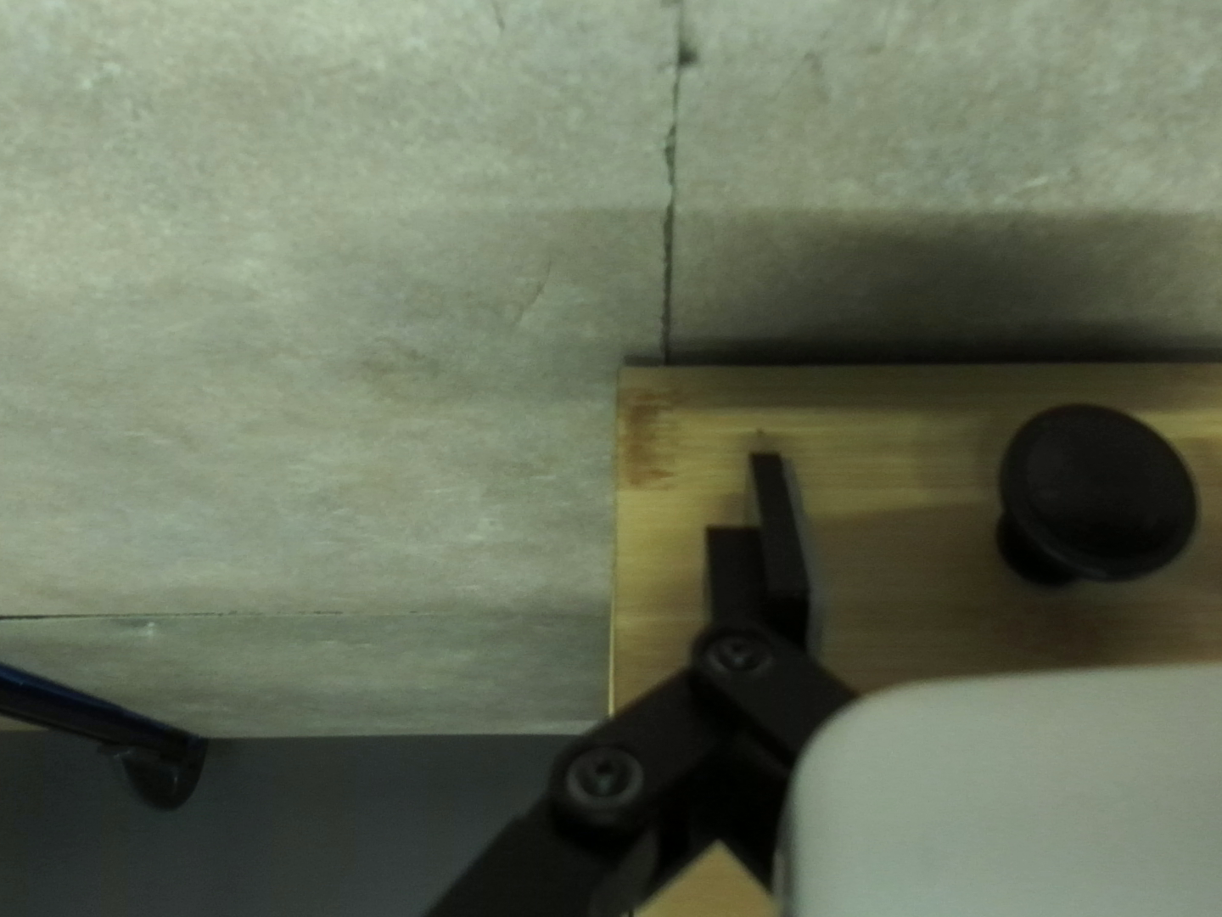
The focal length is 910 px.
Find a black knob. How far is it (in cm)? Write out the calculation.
Position in the image: (1099, 493)
Edges: (1000, 495), (1196, 495)
Size in the image = 1196 - 1000 = 196 px
Actual size ≈ 3.2 cm
Distance from the camera = focal length · actual size / size in the image = 910 · 3.2 / 196 = 14.9 cm
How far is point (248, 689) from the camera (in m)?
0.489
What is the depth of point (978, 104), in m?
0.130
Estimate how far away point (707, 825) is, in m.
0.105
